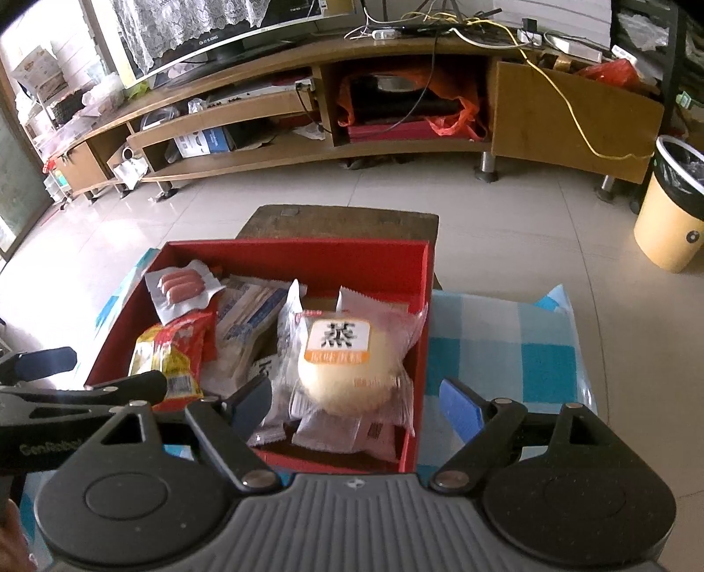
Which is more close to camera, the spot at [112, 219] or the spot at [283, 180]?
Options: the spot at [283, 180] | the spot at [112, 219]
the spot at [283, 180]
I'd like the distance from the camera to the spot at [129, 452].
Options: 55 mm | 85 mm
55 mm
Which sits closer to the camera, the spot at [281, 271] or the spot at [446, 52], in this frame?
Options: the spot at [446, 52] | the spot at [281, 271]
the spot at [281, 271]
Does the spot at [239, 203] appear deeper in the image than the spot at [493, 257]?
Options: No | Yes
Yes
